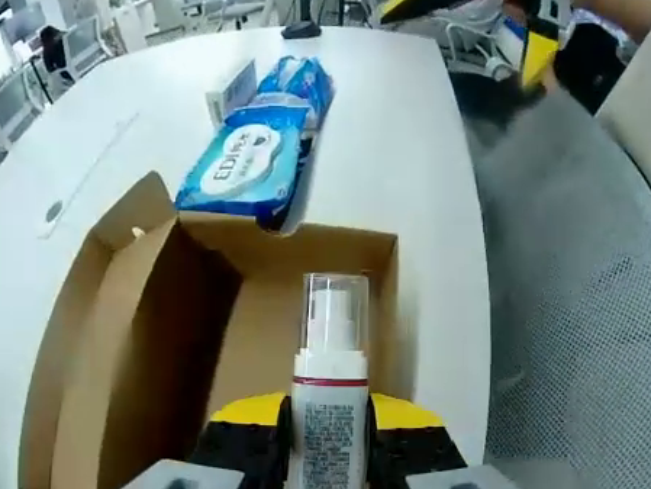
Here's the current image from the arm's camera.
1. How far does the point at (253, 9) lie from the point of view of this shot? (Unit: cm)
205.0 cm.
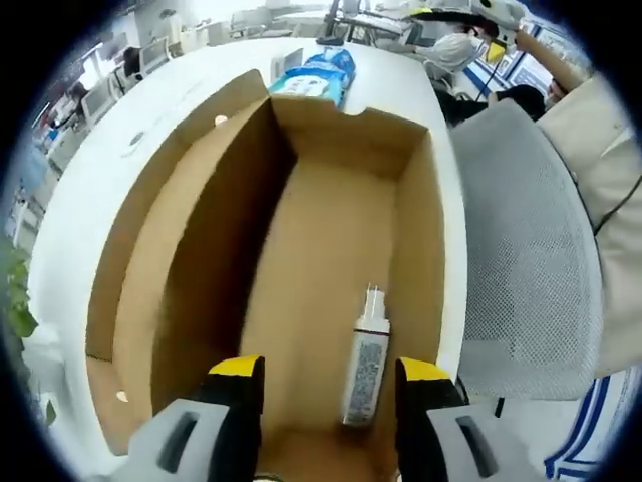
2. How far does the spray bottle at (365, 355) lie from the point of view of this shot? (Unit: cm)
14.6 cm.
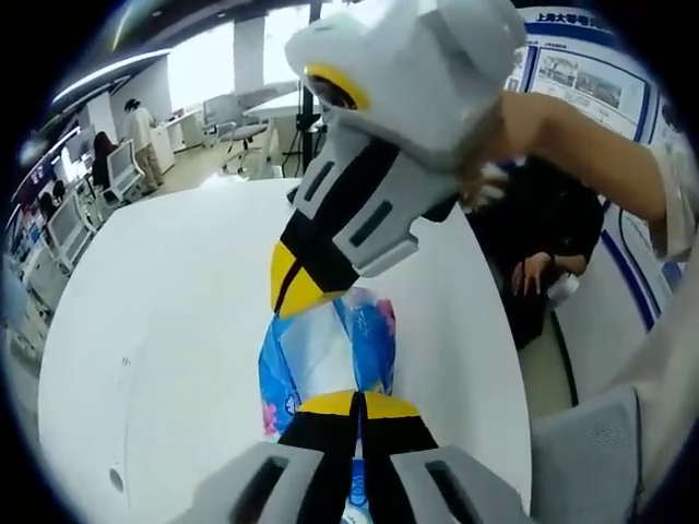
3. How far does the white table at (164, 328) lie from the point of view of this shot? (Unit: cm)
25.0 cm.
